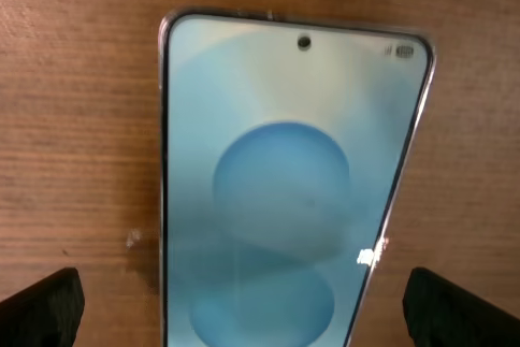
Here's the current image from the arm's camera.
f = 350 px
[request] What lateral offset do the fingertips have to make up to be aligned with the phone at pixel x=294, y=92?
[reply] 0.014 metres to the right
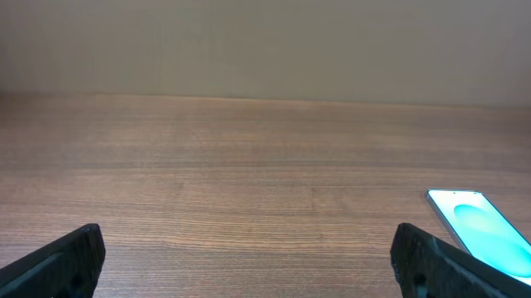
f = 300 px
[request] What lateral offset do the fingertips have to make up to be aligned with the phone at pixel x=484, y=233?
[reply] 0.253 metres to the right
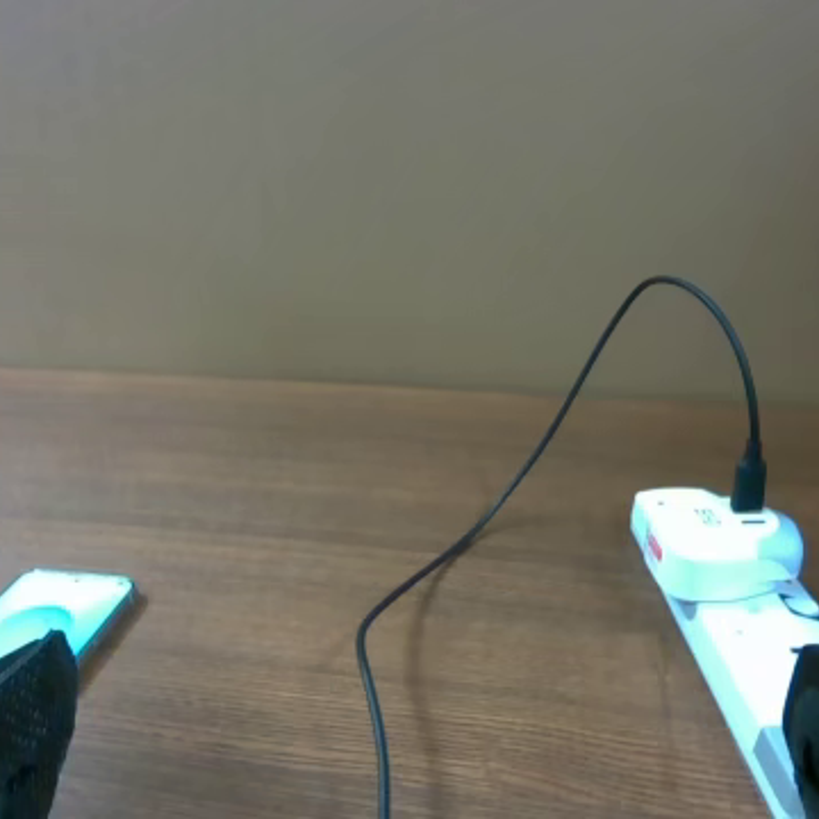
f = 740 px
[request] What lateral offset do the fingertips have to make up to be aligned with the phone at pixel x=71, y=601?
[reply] 0.186 metres to the left
